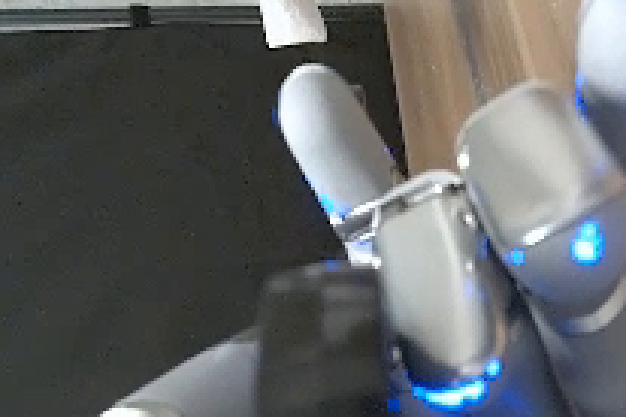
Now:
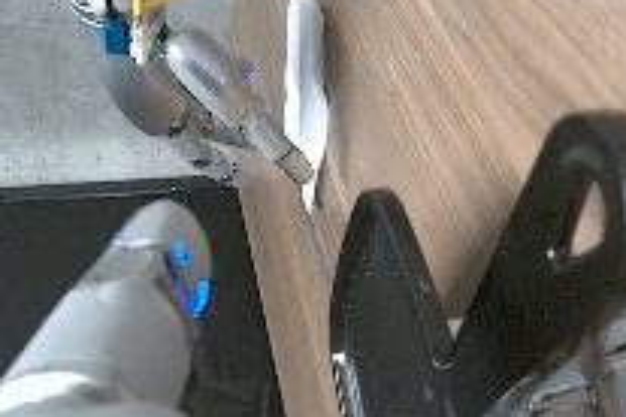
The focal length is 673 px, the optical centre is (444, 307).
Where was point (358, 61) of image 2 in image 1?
out of view
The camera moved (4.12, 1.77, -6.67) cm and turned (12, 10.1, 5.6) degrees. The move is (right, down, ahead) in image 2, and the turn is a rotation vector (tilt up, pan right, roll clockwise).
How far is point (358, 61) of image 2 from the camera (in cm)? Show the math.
Match in image 1: out of view, so can't triangulate
Depth ≈ 46.8 cm
